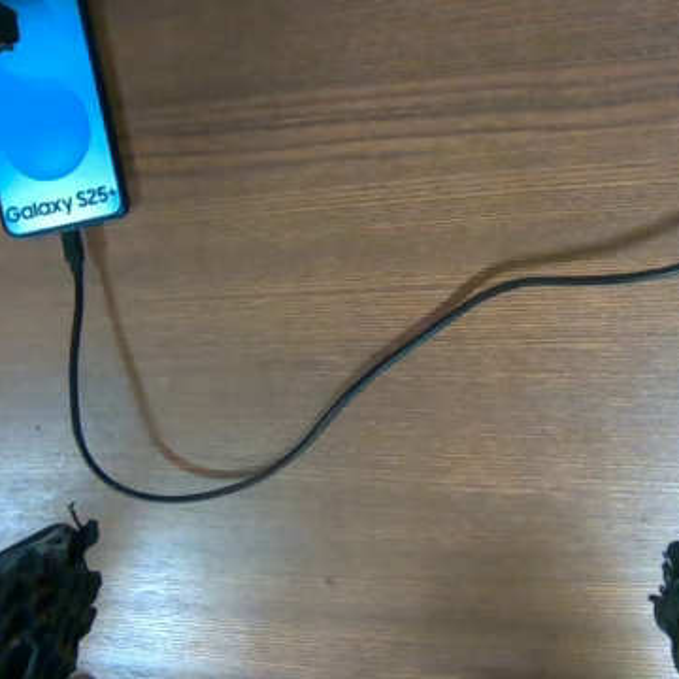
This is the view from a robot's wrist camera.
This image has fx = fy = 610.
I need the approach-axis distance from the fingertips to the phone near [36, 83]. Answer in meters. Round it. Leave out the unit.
0.30
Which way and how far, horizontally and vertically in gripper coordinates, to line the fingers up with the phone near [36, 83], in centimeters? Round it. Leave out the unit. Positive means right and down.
[-20, -6]
